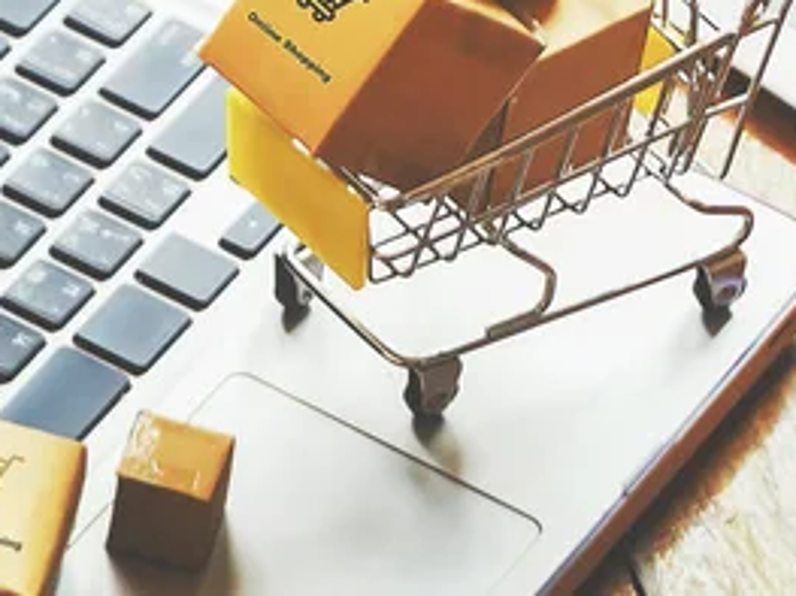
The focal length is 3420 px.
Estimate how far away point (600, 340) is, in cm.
71.6
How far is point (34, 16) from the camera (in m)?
0.762
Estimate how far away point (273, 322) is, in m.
0.720
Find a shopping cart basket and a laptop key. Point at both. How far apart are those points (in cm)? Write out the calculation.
Shopping cart basket: at (615, 116), depth ≈ 67.4 cm
Laptop key: at (68, 394), depth ≈ 70.4 cm
Gap across the image ≈ 12.5 cm
Depth gap = 70.4 − 67.4 = 3.0 cm
Distance = √(gap across the image² + depth gap²) = √(12.5² + 3.0²) = 12.9 cm
